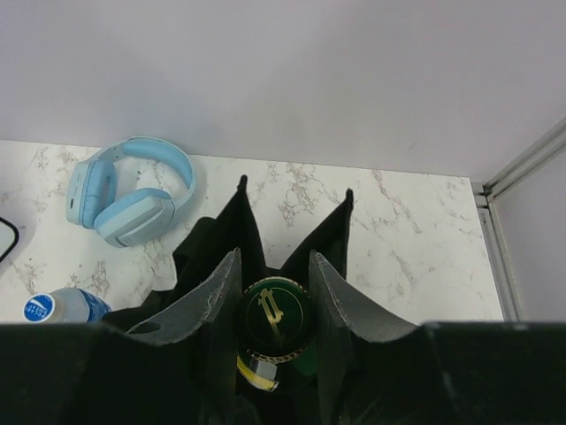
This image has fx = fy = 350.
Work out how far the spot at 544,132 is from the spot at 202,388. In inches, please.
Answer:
27.7
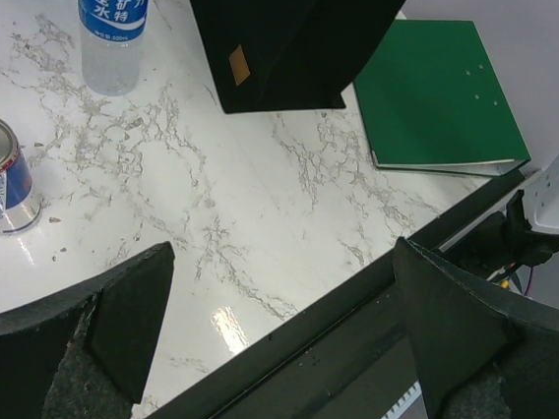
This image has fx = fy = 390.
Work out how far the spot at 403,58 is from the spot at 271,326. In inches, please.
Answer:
20.7
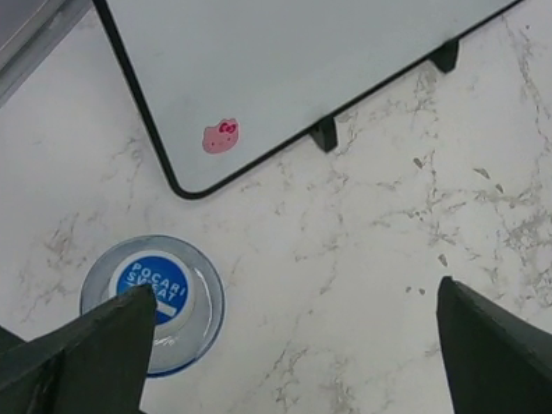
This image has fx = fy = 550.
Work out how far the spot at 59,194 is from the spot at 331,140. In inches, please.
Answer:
8.2
